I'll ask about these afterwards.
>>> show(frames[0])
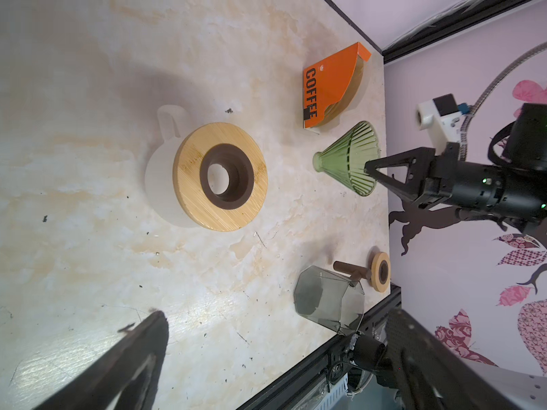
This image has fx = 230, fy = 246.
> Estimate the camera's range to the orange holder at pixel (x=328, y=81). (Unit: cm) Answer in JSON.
{"result_cm": 40.5}
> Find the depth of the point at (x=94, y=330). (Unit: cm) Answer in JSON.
{"result_cm": 23.6}
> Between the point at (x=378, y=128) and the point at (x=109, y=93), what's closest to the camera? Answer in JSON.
{"result": "point at (x=109, y=93)"}
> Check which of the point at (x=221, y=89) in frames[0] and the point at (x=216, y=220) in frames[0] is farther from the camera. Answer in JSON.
{"result": "point at (x=221, y=89) in frames[0]"}
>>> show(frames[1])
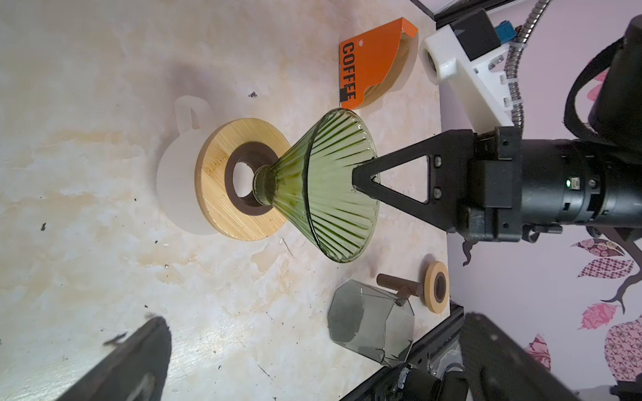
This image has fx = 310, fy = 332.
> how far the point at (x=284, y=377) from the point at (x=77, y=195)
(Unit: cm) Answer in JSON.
{"result_cm": 31.4}
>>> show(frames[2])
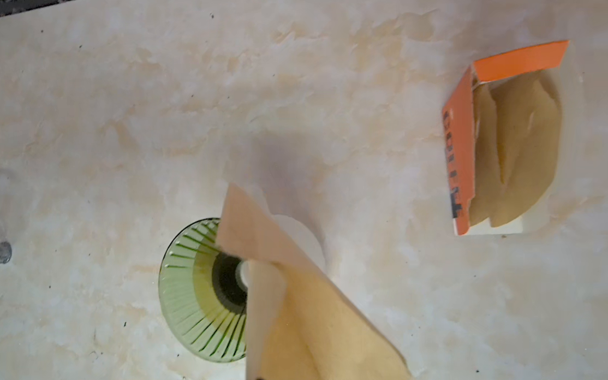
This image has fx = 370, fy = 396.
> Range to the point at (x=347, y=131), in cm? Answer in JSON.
{"result_cm": 39.4}
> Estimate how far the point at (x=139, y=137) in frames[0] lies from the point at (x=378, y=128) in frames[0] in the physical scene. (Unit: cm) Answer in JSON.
{"result_cm": 64.3}
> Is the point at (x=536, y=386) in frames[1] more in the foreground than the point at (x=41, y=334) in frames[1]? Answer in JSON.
{"result": true}
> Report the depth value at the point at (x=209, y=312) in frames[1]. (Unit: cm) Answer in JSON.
{"result_cm": 34.3}
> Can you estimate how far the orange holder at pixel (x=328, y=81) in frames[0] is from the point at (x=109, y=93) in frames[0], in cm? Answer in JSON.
{"result_cm": 33.4}
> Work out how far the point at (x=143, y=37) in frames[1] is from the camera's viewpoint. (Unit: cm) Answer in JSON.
{"result_cm": 28.1}
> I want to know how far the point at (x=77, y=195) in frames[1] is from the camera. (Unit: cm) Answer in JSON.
{"result_cm": 25.4}
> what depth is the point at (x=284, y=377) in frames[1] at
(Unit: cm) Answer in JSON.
{"result_cm": 42.0}
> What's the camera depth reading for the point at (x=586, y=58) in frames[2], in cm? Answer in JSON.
{"result_cm": 35.0}
